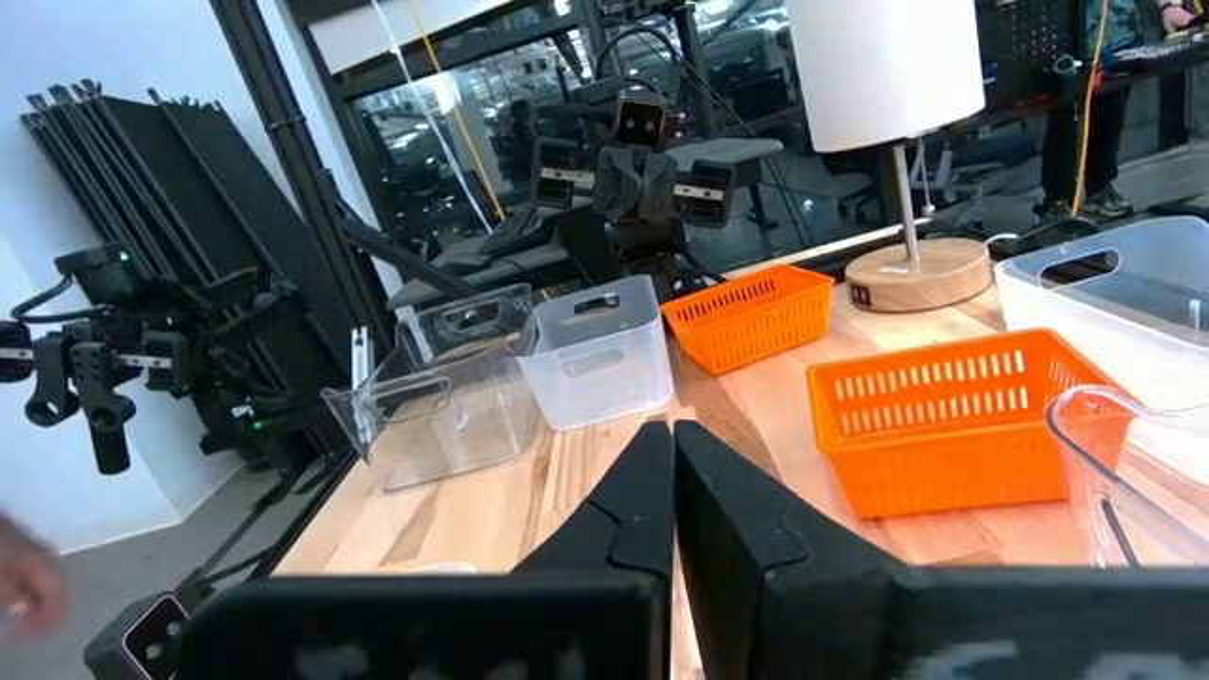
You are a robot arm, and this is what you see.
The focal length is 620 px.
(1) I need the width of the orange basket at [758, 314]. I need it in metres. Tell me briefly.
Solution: The width of the orange basket at [758, 314] is 0.155 metres.
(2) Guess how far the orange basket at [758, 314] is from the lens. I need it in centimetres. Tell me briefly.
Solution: Along the camera's viewing axis, the orange basket at [758, 314] is 59.6 centimetres out.
